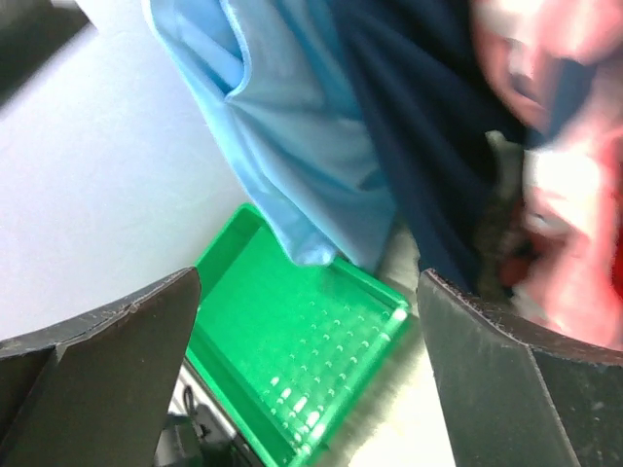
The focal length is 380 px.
sideways alignment to the light blue shorts at (292, 126): 2.3 centimetres left
the light blue shorts at (292, 126) depth along approach from the fingertips: 24.3 centimetres
